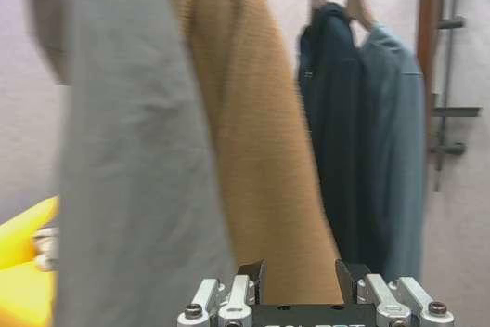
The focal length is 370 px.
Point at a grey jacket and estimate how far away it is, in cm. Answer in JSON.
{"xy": [143, 229], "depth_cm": 18.4}
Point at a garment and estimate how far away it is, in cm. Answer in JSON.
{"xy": [278, 226], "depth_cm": 26.3}
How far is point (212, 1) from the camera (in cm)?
27.6
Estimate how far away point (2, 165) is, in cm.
185.8
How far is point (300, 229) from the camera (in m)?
0.262
